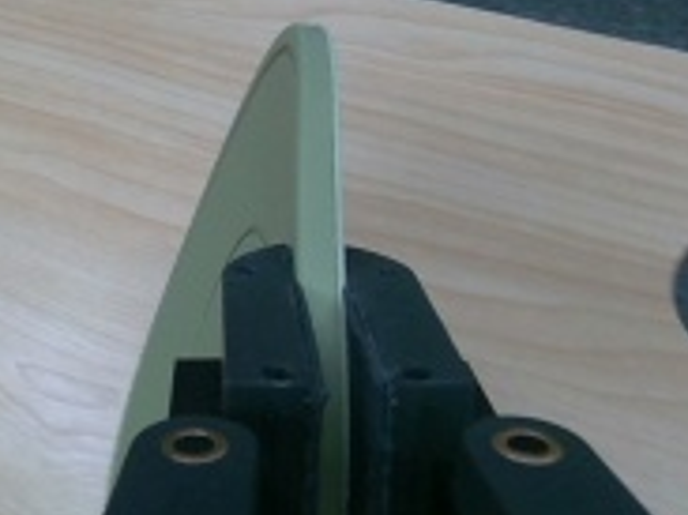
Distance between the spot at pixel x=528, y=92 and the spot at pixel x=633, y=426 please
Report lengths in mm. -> 119 millimeters
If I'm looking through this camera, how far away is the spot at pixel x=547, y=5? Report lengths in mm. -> 1118 millimeters
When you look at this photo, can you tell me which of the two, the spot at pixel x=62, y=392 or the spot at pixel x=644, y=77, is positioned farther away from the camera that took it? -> the spot at pixel x=644, y=77
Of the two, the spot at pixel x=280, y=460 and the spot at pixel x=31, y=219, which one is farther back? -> the spot at pixel x=31, y=219
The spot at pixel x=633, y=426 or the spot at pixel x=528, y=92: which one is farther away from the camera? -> the spot at pixel x=528, y=92
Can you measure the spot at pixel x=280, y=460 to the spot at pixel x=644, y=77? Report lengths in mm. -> 248 millimeters
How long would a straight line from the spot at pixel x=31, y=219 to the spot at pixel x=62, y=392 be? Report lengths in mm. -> 69 millimeters
